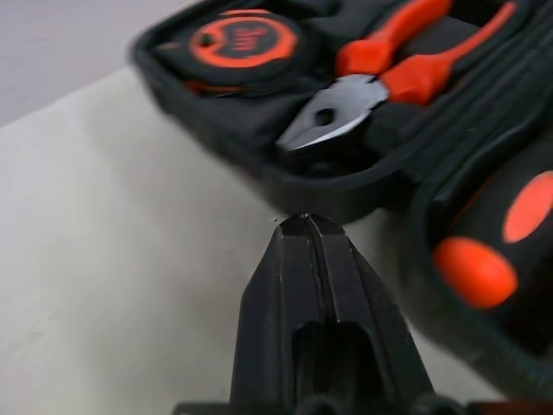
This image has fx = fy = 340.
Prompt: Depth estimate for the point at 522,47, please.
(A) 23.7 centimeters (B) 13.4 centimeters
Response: (B) 13.4 centimeters

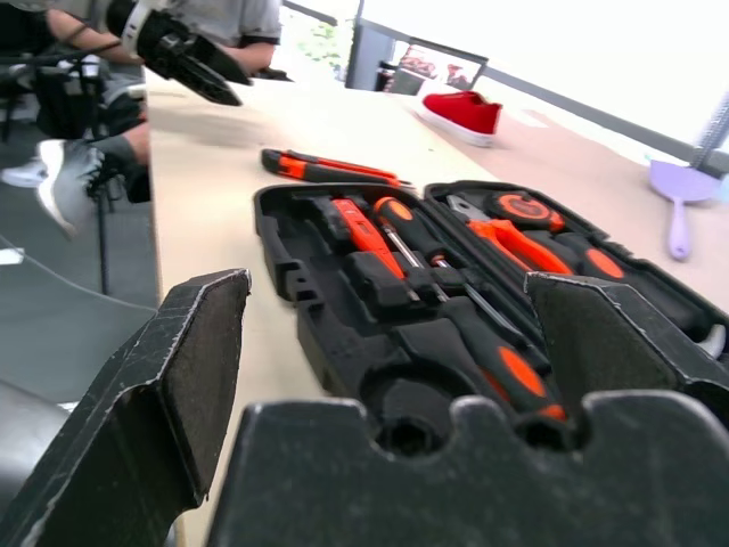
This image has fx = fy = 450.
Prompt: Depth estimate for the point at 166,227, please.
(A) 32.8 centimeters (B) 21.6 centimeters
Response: (A) 32.8 centimeters

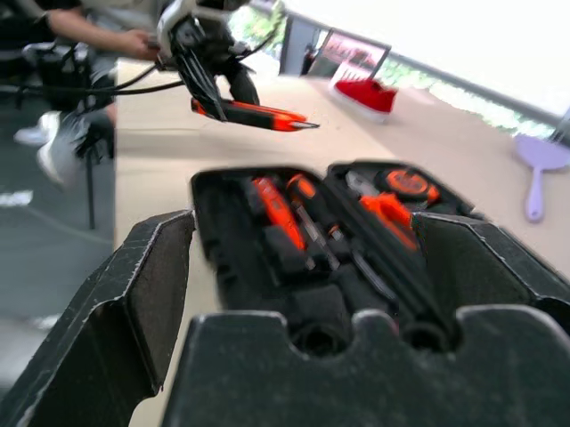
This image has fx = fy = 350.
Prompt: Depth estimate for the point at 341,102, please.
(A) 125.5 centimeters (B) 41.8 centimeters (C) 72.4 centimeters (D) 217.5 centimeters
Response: (C) 72.4 centimeters

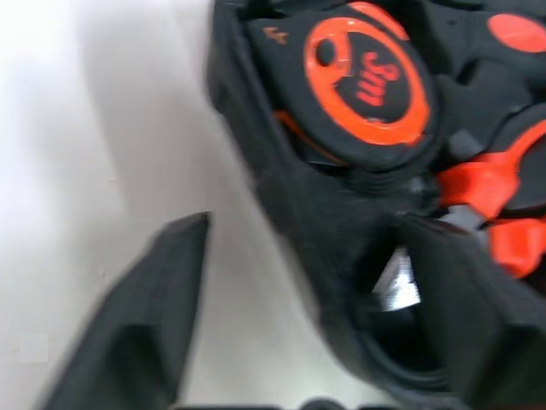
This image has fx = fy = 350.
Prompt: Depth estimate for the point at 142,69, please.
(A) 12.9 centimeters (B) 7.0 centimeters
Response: (A) 12.9 centimeters

